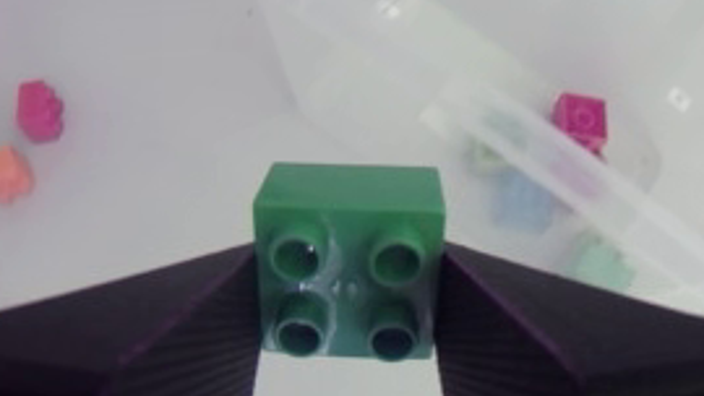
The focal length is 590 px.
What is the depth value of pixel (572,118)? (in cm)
around 36 cm
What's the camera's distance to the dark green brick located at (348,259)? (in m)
around 0.10 m
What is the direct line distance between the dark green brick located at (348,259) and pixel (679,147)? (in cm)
around 35 cm
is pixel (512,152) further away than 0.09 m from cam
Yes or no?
yes
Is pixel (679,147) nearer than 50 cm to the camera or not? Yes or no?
yes
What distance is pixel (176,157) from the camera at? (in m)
around 0.37 m
